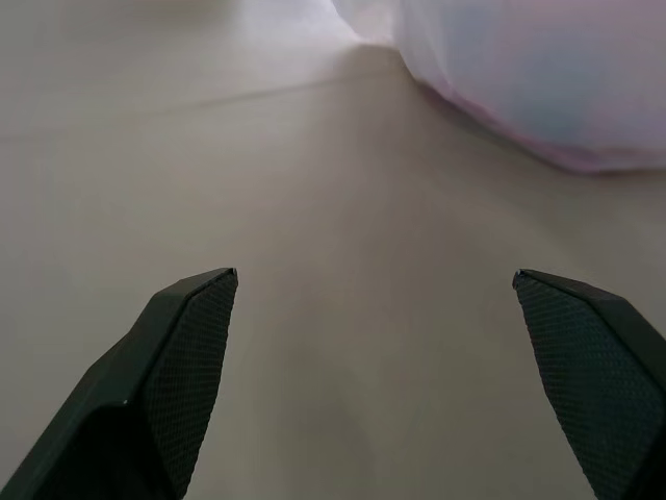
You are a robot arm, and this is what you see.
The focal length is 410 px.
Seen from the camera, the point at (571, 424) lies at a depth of 0.078 m.
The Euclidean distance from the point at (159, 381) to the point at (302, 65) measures 0.270 m.
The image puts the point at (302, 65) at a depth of 0.287 m.
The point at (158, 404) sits 0.061 m from the camera.
